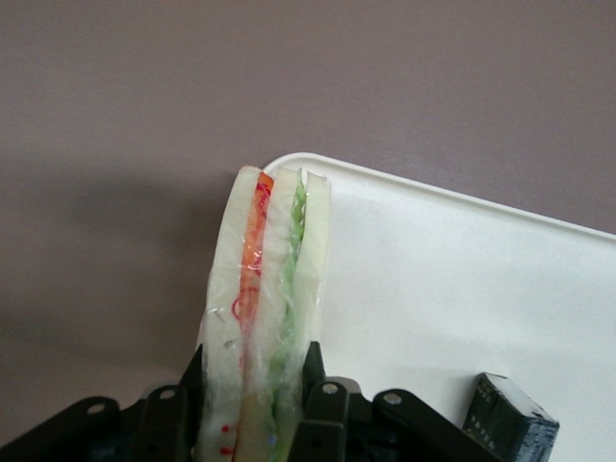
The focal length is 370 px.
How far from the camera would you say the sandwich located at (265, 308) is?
I'd say 0.148 meters.
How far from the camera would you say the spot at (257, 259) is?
I'd say 0.160 meters.
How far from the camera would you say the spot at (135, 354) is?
I'd say 0.258 meters.
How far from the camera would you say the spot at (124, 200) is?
I'd say 0.246 meters.
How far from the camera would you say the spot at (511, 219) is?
I'd say 0.260 meters.
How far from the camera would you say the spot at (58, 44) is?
I'd say 0.233 meters.
